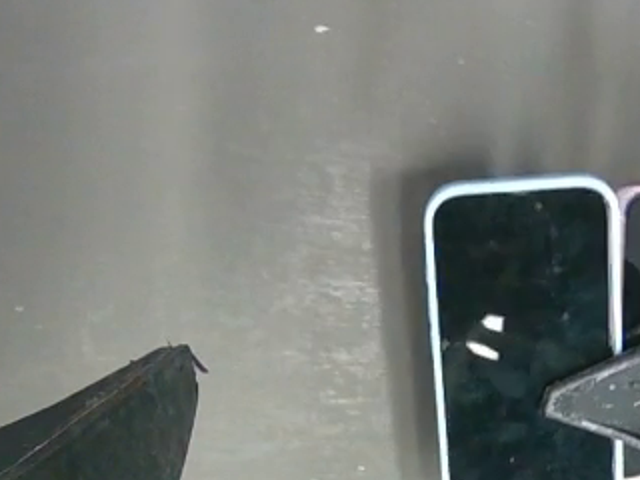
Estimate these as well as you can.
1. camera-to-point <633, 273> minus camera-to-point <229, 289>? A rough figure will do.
About 0.06 meters.
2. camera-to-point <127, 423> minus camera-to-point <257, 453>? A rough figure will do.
About -0.20 meters.
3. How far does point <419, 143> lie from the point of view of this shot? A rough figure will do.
About 0.33 meters.
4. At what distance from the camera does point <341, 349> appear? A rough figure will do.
About 0.33 meters.
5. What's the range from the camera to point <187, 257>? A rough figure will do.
About 0.30 meters.
